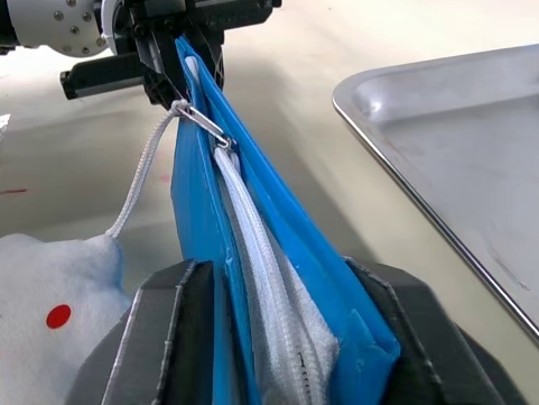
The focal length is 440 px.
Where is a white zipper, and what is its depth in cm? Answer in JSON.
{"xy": [258, 285], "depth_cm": 8.7}
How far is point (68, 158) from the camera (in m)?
0.275
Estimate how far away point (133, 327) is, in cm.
6.6
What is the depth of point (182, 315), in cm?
6.8
